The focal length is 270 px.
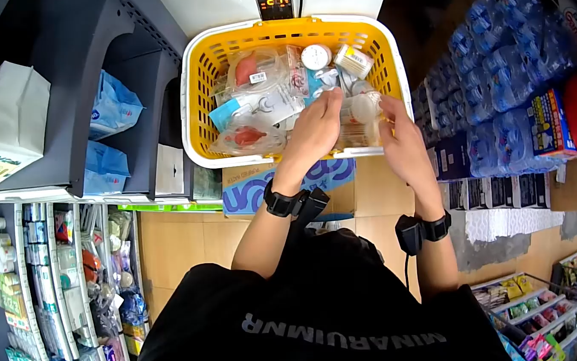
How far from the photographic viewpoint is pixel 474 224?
1.650 meters

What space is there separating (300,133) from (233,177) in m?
0.458

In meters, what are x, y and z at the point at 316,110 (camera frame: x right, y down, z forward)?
(0.043, -0.103, 0.382)

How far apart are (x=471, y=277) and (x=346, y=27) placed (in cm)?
196.0

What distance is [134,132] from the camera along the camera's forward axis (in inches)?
15.82

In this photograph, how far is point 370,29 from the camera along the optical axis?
0.479 metres

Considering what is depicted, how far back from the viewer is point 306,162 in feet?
1.201

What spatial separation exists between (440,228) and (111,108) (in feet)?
1.774

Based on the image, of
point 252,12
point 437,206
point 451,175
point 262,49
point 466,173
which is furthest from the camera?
point 451,175

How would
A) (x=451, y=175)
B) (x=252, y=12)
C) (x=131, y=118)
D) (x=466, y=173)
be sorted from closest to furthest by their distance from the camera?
(x=131, y=118) < (x=252, y=12) < (x=466, y=173) < (x=451, y=175)

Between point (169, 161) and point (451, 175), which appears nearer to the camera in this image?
point (169, 161)

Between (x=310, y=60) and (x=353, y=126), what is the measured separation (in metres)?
0.164

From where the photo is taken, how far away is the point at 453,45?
33.55 inches

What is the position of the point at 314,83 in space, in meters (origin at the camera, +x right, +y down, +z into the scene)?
(0.060, -0.210, 0.546)

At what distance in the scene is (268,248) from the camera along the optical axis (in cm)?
40.7

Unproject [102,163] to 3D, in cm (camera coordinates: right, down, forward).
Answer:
(-29.0, -2.9, 34.0)

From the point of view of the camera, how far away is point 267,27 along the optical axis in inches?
18.97

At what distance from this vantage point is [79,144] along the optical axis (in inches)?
9.04

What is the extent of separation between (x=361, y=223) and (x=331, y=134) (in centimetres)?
135.8

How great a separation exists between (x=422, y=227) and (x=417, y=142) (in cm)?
13.0

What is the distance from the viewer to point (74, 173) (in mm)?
223

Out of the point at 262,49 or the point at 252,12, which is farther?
the point at 262,49

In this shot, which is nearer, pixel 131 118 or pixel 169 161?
pixel 131 118
